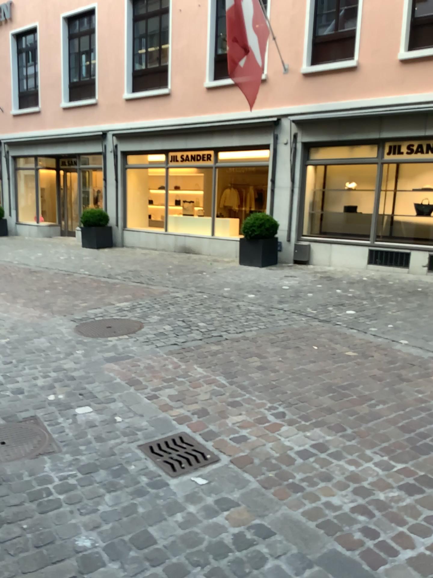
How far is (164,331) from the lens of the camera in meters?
4.99

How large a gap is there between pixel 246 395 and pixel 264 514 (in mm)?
1336

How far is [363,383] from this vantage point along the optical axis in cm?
360

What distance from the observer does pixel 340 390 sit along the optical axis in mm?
3465

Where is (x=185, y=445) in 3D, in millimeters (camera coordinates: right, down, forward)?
(-172, 910, 2689)

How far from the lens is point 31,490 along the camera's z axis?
2.22m

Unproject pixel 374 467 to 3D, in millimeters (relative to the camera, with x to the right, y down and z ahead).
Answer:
(816, 948, 2459)

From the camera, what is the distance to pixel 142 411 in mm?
3133

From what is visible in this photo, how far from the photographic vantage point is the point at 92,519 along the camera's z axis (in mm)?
2023

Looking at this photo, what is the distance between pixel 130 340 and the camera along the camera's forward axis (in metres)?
4.67

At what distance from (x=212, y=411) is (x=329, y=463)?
0.90 metres

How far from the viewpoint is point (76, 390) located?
11.3 feet

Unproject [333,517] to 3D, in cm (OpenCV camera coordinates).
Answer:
(51, 101, 206)

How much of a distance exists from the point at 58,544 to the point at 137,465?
64 cm

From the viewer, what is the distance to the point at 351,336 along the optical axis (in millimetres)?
4891

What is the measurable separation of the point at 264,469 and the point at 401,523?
68cm
